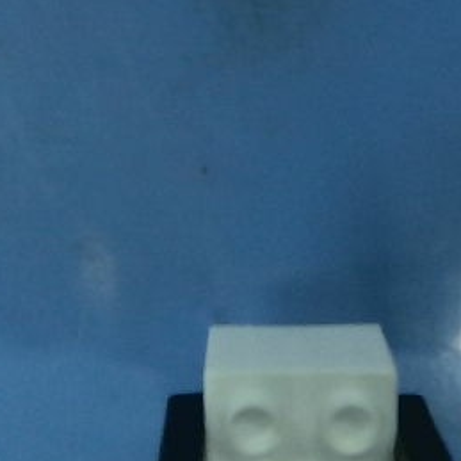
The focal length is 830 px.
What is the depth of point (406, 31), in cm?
15.9
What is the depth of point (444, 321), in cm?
16.7
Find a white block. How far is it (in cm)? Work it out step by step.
Position in the image: (299, 397)
Opposite edges: (207, 434), (394, 434)
Span in pixels = 394 - 207 = 187 px
Real span ~ 3.0 cm
Depth = focal length * real span / span in pixels = 830 * 3.0 / 187 = 13.3 cm
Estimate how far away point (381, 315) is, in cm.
16.7
